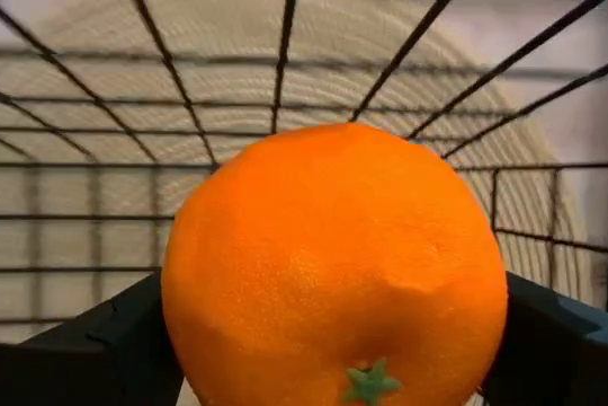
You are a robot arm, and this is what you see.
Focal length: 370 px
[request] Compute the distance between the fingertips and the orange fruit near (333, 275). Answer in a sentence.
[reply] I'd put it at 4.8 centimetres.
